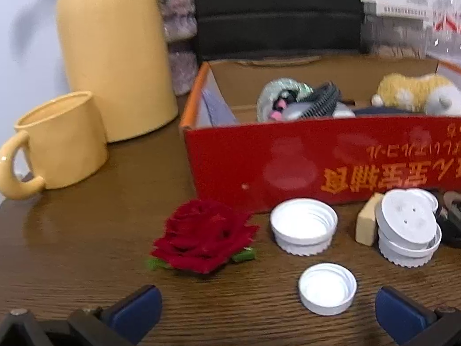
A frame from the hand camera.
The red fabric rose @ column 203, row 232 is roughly 4.7 centimeters across.
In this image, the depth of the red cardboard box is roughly 21.0 centimeters.
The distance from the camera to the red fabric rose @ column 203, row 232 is 17.8 centimeters.
